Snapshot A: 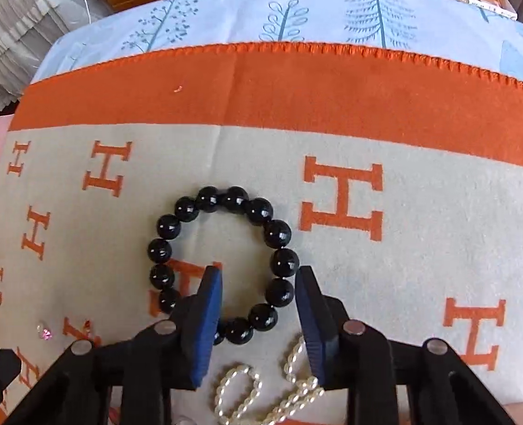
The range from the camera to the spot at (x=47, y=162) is 218 mm.
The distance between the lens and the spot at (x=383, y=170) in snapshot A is 151 mm.
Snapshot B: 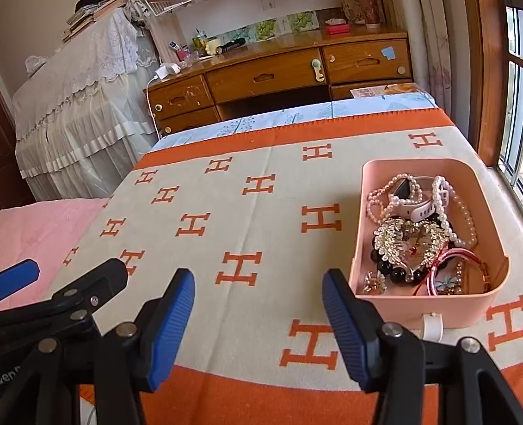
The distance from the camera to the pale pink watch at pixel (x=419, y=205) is 245 mm.
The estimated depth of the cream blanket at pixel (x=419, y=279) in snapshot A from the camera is 133 mm.
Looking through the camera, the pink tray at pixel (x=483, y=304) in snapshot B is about 149 mm away.
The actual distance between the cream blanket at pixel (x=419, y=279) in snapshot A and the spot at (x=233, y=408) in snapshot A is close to 128 mm.
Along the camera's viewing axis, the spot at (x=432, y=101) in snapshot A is 152 mm out.
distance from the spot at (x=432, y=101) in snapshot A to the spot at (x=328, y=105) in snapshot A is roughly 73 mm
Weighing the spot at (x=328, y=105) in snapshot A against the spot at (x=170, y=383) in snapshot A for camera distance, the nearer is the spot at (x=170, y=383) in snapshot A.
